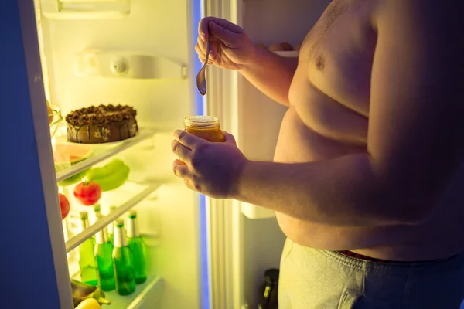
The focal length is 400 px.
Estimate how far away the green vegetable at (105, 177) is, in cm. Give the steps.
Edges: (87, 180), (125, 163)
Real size ≈ 13.3 cm
Size in pixels = √((125 - 87)² + (180 - 163)²) = 42 px
Distance from the camera = focal length × real size / size in pixels = 400 × 13.3 / 42 = 126.7 cm
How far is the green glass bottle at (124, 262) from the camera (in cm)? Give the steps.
Edges: (118, 219), (126, 295)
Real size ≈ 24.8 cm
Size in pixels = √((126 - 118)² + (295 - 219)²) = 76 px
Distance from the camera = focal length × real size / size in pixels = 400 × 24.8 / 76 = 130.5 cm
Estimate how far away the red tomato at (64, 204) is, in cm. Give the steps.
Edges: (60, 193), (64, 218)
Real size ≈ 6.8 cm
Size in pixels = √((64 - 60)² + (218 - 193)²) = 25 px
Distance from the camera = focal length × real size / size in pixels = 400 × 6.8 / 25 = 108.8 cm
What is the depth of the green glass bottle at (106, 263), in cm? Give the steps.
Edges: (102, 229), (106, 291)
Real size ≈ 20.5 cm
Size in pixels = √((106 - 102)² + (291 - 229)²) = 62 px
Distance from the camera = focal length × real size / size in pixels = 400 × 20.5 / 62 = 132.3 cm
